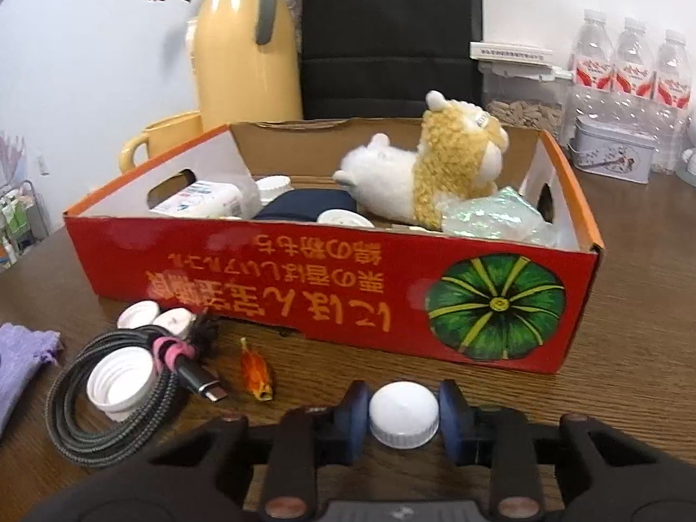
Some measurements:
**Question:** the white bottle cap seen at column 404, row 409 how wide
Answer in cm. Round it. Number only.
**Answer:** 2

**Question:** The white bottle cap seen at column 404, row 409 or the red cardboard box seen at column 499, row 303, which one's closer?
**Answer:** white bottle cap

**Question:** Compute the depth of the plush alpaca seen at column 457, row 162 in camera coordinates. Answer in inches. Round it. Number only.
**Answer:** 9

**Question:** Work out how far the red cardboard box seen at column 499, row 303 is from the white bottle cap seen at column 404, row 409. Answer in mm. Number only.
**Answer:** 67

